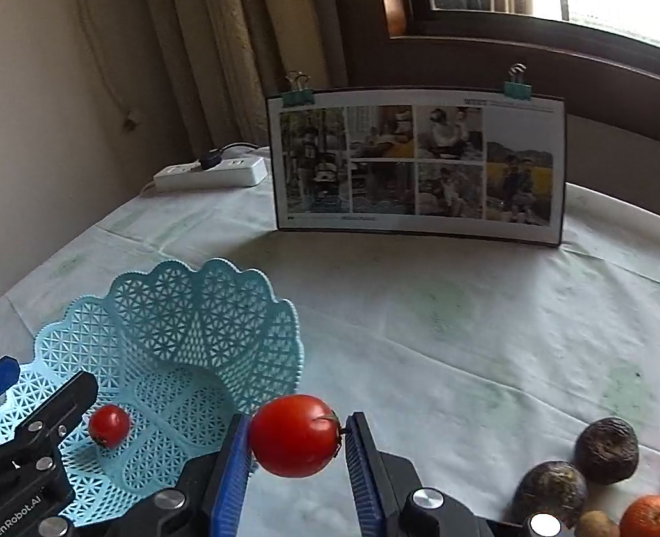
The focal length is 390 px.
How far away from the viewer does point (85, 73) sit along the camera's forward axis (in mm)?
673

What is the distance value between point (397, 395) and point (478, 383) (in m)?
0.054

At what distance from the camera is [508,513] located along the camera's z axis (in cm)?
15.9

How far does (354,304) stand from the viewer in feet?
1.009

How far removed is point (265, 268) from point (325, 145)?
135 mm

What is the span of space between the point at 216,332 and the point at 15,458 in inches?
7.03

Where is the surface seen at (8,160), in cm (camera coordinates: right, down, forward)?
(-64.3, -25.4, 58.6)

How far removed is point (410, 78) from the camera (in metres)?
0.732

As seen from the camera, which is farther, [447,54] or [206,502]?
[447,54]

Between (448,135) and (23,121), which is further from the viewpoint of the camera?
(23,121)

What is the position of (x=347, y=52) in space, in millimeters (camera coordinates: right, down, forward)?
(46, -476, 773)

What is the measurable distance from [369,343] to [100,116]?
821mm

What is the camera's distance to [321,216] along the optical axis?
1.320ft

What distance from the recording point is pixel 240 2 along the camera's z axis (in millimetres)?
645

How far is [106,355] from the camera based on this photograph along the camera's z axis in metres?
0.265

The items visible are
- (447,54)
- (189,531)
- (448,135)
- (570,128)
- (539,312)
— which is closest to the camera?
(189,531)

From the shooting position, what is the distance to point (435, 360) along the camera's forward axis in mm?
251

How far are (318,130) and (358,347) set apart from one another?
0.724 feet

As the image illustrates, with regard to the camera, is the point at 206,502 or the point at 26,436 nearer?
the point at 206,502

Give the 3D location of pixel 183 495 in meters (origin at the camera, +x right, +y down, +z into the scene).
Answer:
(-0.031, 0.047, 0.069)

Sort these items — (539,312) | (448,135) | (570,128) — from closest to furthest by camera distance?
(539,312), (448,135), (570,128)

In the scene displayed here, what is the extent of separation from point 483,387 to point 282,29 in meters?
0.750

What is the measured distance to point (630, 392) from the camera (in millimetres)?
202
